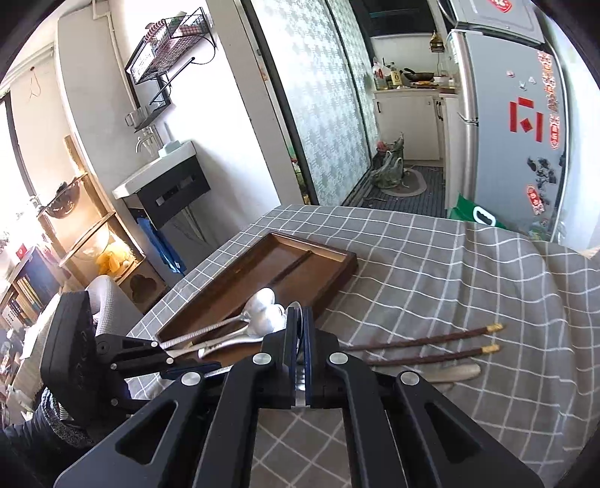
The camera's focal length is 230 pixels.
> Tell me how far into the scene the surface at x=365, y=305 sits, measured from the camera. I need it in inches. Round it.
11 in
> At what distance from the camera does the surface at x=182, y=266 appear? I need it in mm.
1029 mm
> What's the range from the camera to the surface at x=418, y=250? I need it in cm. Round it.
31 cm
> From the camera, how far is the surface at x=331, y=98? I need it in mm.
1081 mm
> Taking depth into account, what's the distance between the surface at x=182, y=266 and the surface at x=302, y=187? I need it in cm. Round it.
69 cm
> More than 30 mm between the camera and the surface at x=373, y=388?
Yes
